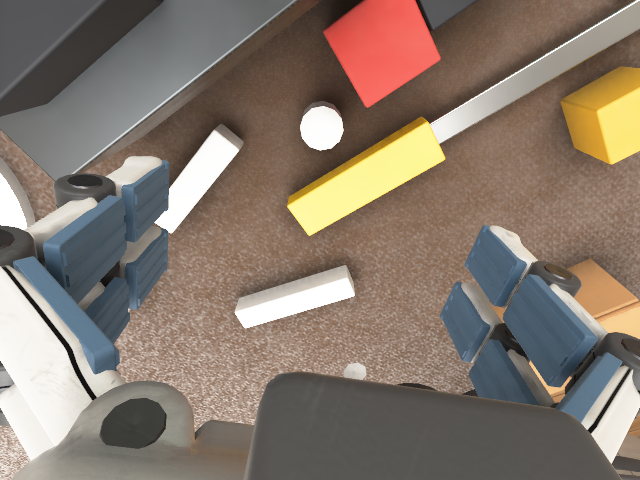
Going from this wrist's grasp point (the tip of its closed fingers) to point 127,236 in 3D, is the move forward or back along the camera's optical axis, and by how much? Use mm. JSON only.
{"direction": "back", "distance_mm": 34}

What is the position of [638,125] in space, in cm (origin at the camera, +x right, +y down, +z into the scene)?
(24.0, -8.6, 27.7)

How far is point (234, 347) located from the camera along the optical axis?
1.508 feet

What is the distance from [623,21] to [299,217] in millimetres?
292

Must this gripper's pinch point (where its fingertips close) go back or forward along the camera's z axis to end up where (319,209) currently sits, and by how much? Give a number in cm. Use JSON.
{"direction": "forward", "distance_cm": 18.6}

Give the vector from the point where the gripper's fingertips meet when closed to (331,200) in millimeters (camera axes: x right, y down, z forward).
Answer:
(10, -38, 181)

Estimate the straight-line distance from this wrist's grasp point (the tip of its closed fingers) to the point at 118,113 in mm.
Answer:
145

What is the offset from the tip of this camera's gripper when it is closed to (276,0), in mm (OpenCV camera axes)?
(-21, -119, 29)

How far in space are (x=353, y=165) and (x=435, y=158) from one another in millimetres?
69

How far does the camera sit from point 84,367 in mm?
59

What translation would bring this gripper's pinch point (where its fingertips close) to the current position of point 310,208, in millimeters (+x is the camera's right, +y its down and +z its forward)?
(-9, -31, 185)

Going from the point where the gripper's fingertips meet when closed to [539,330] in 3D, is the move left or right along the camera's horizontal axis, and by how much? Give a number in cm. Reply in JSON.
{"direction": "right", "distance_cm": 6.3}

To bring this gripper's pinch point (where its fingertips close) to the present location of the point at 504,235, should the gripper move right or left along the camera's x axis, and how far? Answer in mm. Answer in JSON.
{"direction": "right", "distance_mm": 68}

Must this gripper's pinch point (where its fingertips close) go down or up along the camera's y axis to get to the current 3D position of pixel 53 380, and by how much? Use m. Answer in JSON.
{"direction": "down", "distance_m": 0.019}

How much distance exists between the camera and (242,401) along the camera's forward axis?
0.51 meters

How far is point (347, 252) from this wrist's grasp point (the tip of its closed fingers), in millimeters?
243

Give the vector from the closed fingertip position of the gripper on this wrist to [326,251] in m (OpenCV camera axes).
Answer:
(0.007, 0.009, 0.241)

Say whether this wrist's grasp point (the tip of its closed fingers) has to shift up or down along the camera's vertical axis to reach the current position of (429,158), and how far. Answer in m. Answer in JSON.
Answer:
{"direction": "up", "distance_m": 0.072}

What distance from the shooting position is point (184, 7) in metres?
0.18

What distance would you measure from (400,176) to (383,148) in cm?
3.0
